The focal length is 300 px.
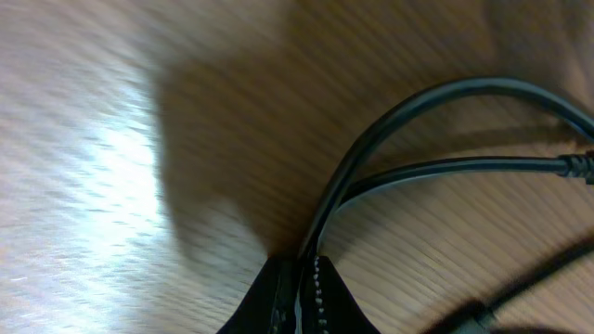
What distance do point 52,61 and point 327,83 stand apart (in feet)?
0.20

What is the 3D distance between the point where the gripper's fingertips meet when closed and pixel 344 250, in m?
0.02

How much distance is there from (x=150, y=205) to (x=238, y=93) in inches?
1.55

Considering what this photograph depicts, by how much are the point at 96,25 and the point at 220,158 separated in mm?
39

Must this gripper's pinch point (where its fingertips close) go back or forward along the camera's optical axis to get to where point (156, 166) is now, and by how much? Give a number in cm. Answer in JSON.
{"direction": "back", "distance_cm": 1.8}

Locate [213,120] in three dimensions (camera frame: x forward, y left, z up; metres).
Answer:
(0.074, 0.021, 0.012)

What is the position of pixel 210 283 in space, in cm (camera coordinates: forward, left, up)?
(9.6, 2.9, -3.7)

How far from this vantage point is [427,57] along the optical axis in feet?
0.24

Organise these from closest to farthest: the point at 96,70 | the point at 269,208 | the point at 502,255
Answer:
the point at 96,70
the point at 269,208
the point at 502,255

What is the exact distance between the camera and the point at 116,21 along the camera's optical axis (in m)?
0.06

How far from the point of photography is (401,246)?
0.326ft

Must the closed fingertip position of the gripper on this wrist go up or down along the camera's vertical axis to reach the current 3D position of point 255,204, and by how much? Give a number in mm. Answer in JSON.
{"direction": "up", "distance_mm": 23}

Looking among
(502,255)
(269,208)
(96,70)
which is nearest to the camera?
(96,70)

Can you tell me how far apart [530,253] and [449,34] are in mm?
88

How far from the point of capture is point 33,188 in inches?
2.97

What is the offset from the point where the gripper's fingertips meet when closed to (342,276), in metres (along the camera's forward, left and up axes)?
(0.007, -0.016, -0.003)

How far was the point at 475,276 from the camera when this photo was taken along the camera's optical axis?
0.11 metres

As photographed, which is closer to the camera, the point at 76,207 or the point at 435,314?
the point at 76,207

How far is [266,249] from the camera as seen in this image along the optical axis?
0.305 ft

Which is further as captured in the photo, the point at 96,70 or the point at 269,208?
the point at 269,208

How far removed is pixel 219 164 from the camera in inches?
3.12

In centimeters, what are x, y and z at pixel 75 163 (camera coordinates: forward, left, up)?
(7.4, 5.6, 0.1)

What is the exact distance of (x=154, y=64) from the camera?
0.07 meters

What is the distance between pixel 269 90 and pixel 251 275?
5.9cm

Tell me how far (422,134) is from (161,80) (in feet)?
0.22

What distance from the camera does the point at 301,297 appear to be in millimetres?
91
